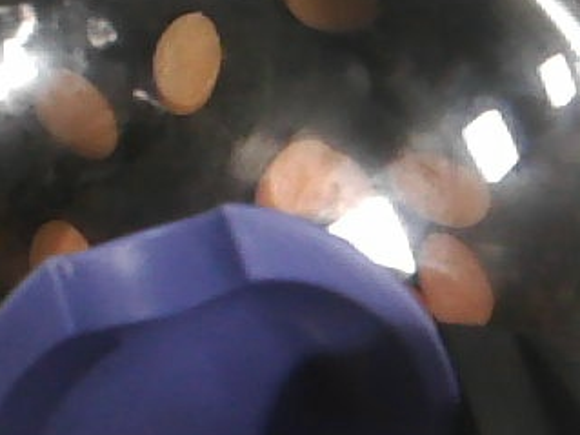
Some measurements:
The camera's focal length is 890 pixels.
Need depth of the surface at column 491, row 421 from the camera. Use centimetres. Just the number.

9.6

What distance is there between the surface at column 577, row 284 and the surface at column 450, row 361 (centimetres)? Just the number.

6.2

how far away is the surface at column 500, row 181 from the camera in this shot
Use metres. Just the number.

0.162

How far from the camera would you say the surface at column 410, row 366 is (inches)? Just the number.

3.7

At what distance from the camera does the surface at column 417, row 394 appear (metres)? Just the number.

0.095

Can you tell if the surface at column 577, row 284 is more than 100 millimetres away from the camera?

Yes.

